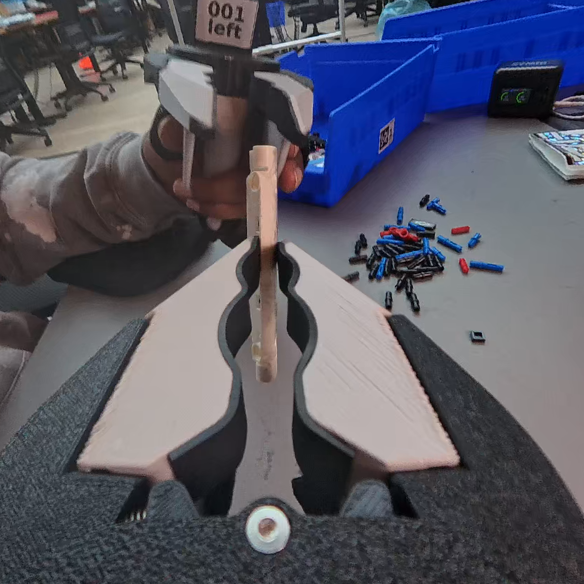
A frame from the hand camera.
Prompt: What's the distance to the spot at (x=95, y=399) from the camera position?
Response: Approximately 7.3 cm.

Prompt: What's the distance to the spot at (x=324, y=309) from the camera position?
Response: Approximately 10.0 cm.

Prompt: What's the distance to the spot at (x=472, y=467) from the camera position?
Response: Approximately 6.6 cm.

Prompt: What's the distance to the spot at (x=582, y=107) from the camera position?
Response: Approximately 51.8 cm.

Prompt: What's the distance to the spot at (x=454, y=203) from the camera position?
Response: Approximately 39.6 cm.

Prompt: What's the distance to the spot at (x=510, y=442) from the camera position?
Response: Approximately 7.0 cm.

